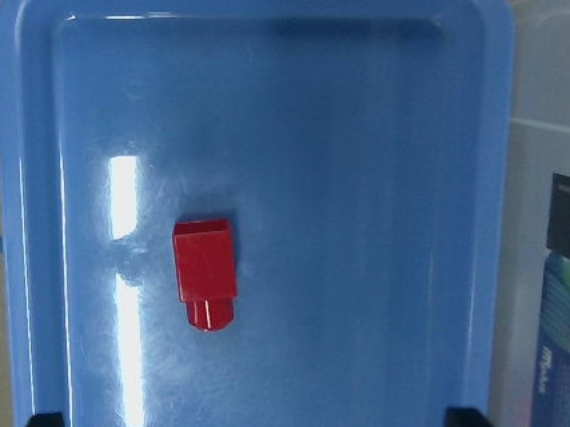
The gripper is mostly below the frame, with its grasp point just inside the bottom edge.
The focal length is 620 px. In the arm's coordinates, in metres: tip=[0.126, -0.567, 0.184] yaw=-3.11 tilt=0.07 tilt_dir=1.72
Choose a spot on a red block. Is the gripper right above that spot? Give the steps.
Red block: at (204, 274)
Spot straight below the gripper: (224, 262)
Error right in the image ≈ -0.010 m
Error up in the image ≈ -0.007 m
Image right, in the arm's axes = (cos(yaw), sin(yaw)) = (cos(-3.11), sin(-3.11)) = (-1.000, -0.032)
Image up, in the arm's axes = (-sin(yaw), cos(yaw)) = (0.032, -1.000)
Move = error right * image right + error up * image up = -0.010 * (-1.000, -0.032) + (-0.007) * (0.032, -1.000) = (0.010, 0.007) m
Goal = tip + move = (0.126, -0.567) + (0.010, 0.007) = (0.136, -0.560) m
Length of the move = sqrt(0.010^2 + 0.007^2) = 0.012 m
Lined up (within 0.02 m)? 0.012 < 0.02, so yes
